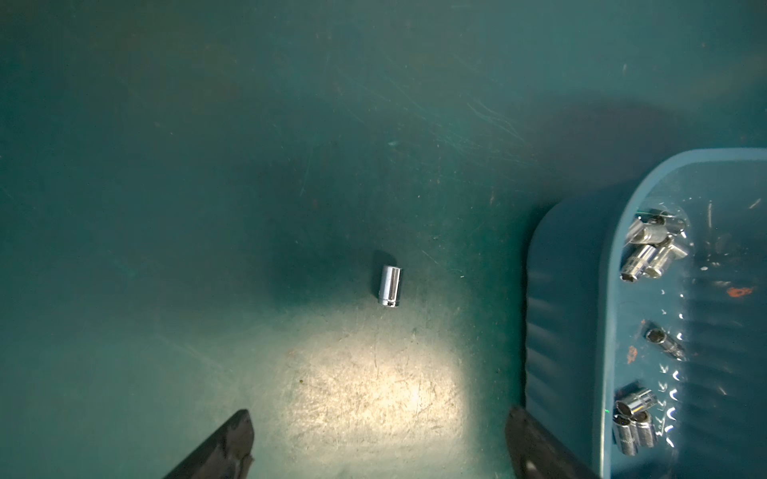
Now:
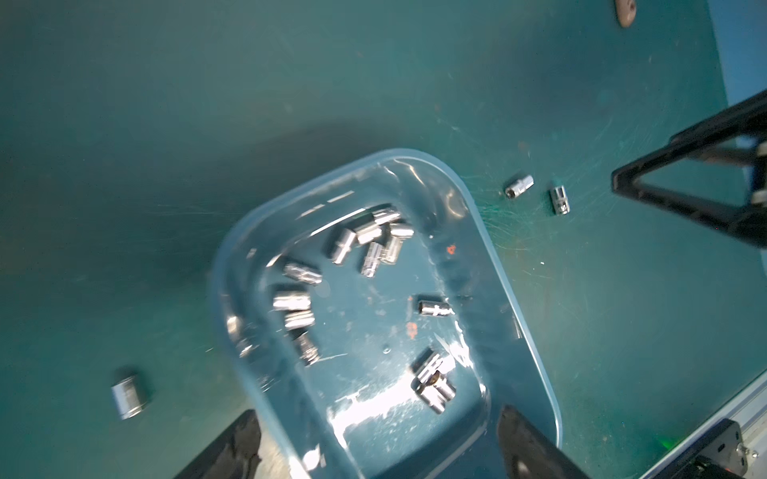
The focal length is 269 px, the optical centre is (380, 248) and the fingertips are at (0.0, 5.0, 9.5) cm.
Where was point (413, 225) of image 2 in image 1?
[689, 249]
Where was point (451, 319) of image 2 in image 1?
[673, 364]
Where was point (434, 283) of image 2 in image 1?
[670, 318]
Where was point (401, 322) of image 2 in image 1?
[625, 341]
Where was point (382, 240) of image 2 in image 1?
[658, 248]
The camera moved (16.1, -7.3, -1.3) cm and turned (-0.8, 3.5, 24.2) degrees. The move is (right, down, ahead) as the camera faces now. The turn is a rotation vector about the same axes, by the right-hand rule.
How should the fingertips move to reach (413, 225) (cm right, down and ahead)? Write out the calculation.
Match in image 1: (689, 249)
Lens distortion: small
With the camera's turn undone = (689, 249) rotated by (0.8, -3.5, -24.2) degrees = (629, 129)
Disparity in x = 629 − 413 = 216 px
Pixels from centre = 629 − 380 = 249 px
Depth = (focal length × move right − pixels from centre × move ahead) ÷ disparity = (269 × 16.1 − 249 × (-1.3)) ÷ 216 = (4330.9 − (-323.7)) ÷ 216 = 4654.6 ÷ 216 = 21.5 cm
Right of the camera ≈ 2.7 cm
Down from the camera ≈ -1.7 cm
Offset = (right, down, depth) − fingertips = (2.7, -1.7, 21.5) − (0.0, 5.0, 9.5) = (2.7, -6.7, 12.0) cm
Would the fingertips close on that exact spot? no
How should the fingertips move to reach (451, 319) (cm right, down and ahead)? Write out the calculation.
Match in image 1: (673, 364)
Lens distortion: small
With the camera's turn undone = (673, 364) rotated by (0.8, -3.5, -24.2) degrees = (658, 234)
Disparity in x = 658 − 451 = 207 px
Pixels from centre = 658 − 380 = 278 px
Depth = (focal length × move right − pixels from centre × move ahead) ÷ disparity = (269 × 16.1 − 278 × (-1.3)) ÷ 207 = (4330.9 − (-361.4)) ÷ 207 = 4692.3 ÷ 207 = 22.7 cm
Right of the camera ≈ 6.0 cm
Down from the camera ≈ 5.6 cm
Offset = (right, down, depth) − fingertips = (6.0, 5.6, 22.7) − (0.0, 5.0, 9.5) = (6.0, 0.6, 13.2) cm
Would the fingertips close on that exact spot? no
